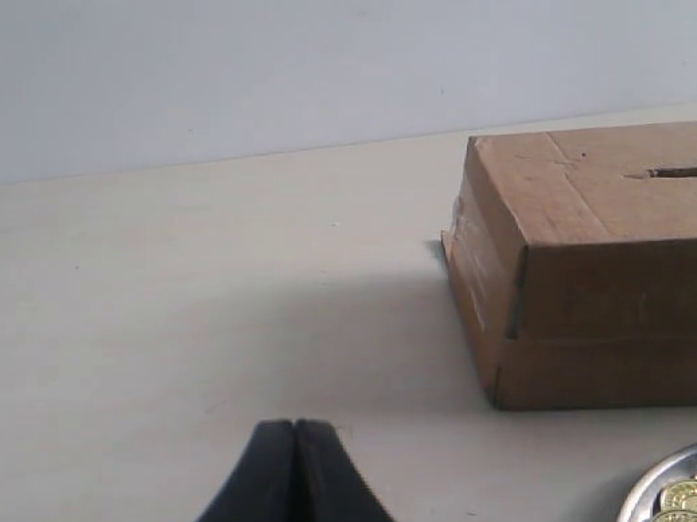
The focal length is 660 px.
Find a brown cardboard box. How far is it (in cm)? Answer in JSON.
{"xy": [584, 242], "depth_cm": 29.8}
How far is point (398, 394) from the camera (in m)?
0.38
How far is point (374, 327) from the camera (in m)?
0.43
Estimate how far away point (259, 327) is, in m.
0.45
